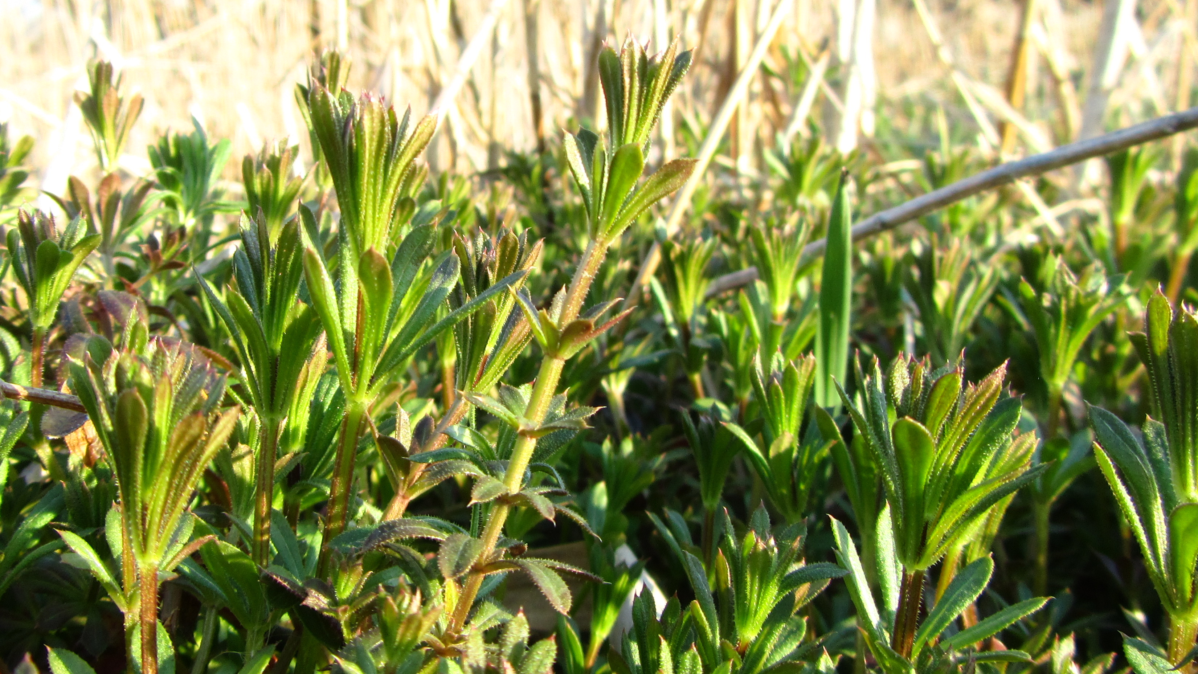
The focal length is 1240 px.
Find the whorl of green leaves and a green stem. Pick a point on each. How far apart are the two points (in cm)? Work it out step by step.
Whorl of green leaves: at (151, 427), depth ≈ 17.9 cm
Green stem: at (524, 432), depth ≈ 19.2 cm
Difference in the image plane ≈ 5.5 cm
Depth difference = 19.2 - 17.9 = 1.3 cm
Total distance = √(difference in the image plane² + depth difference²) = √(5.5² + 1.3²) = 5.7 cm
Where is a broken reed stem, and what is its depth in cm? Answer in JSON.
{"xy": [735, 99], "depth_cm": 40.9}
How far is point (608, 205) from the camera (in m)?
0.203
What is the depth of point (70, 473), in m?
0.239
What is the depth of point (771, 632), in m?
0.214
